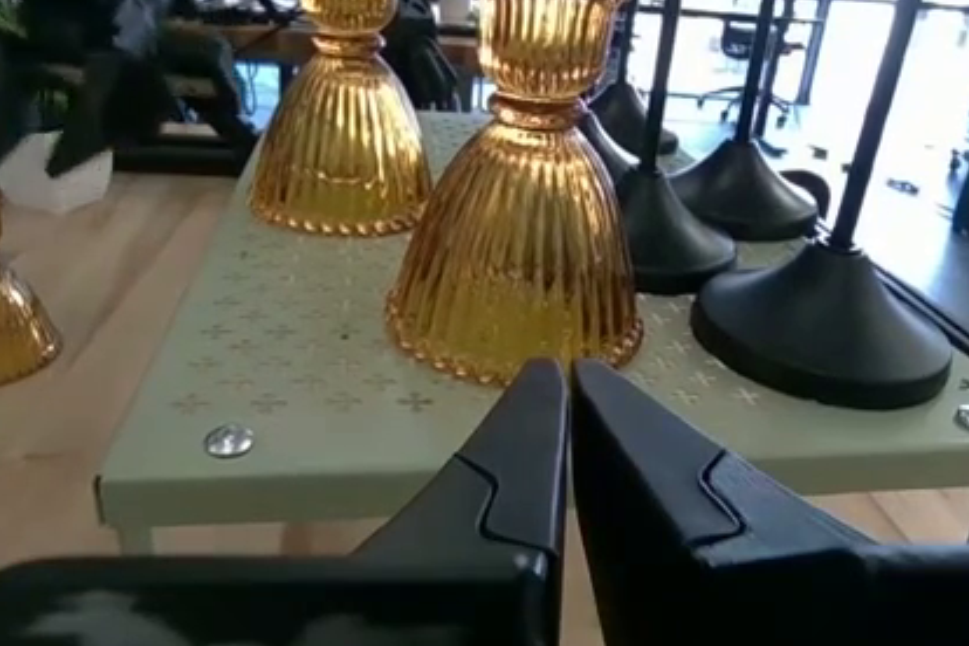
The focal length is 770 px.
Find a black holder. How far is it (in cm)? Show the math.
Location: (733, 190)
Edge pixels: (705, 157), (786, 238)
Apparent size = √((786 - 705)² + (238 - 157)²) = 115 px
Real size ≈ 4.5 cm
Distance from the camera = focal length · real size / apparent size = 770 · 4.5 / 115 = 30.1 cm
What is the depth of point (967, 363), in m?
0.207
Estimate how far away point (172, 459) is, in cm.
14.8
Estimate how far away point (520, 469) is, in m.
0.072
